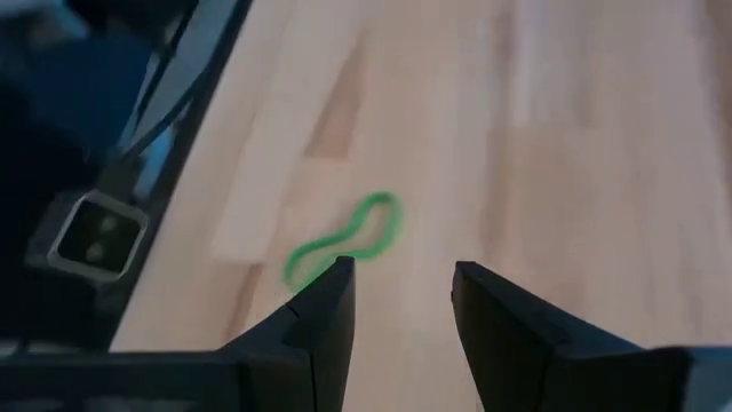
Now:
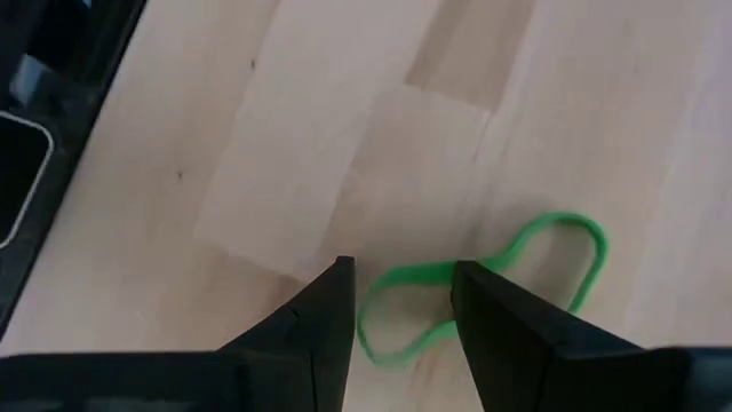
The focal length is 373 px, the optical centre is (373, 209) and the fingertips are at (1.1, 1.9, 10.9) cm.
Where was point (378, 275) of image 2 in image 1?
[294, 248]
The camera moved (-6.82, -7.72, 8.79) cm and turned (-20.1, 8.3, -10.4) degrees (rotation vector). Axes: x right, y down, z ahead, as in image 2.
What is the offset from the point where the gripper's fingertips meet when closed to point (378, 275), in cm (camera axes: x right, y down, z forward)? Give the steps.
In image 1: (294, 248)
Lens distortion: small
With the camera's turn undone = (294, 248) rotated by (20.1, -8.3, 10.4) degrees = (238, 93)
Parallax in y = 93 - 275 = -182 px
Pixels from centre = 93 - 209 = -116 px
Depth = (focal length · move down - pixels from centre · move ahead) / parallax = (373 · (-7.72) - (-116) · 8.79) / (-182) = (-2879.56 - (-1019.64)) / (-182) = -1859.92 / (-182) = 10.2 cm
Right of the camera = (x - centre x) · depth / focal length = (378 - 373) · 10.2 / 373 = 0.1 cm
Down from the camera = (y - centre y) · depth / focal length = (275 - 209) · 10.2 / 373 = 1.8 cm
Offset = (right, down, depth) - fingertips = (0.1, 1.8, 10.2) - (1.1, 1.9, 10.9) = (-1.0, -0.1, -0.7) cm
Would the fingertips close on that exact spot? yes
